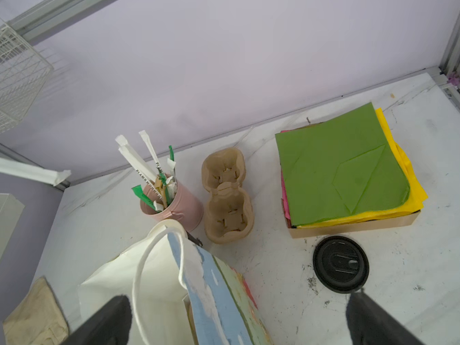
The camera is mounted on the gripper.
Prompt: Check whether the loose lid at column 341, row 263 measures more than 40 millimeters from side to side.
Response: yes

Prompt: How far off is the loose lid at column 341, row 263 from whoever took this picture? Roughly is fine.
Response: 392 millimeters

